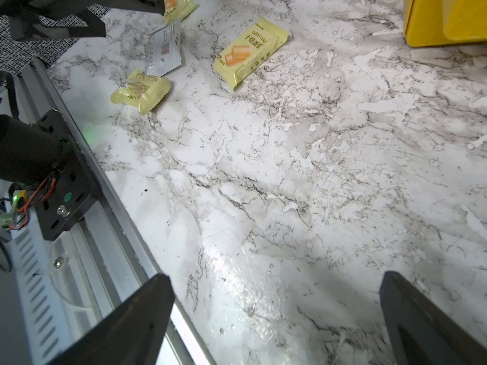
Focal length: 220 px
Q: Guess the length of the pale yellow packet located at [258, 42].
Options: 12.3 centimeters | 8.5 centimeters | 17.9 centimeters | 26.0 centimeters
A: 8.5 centimeters
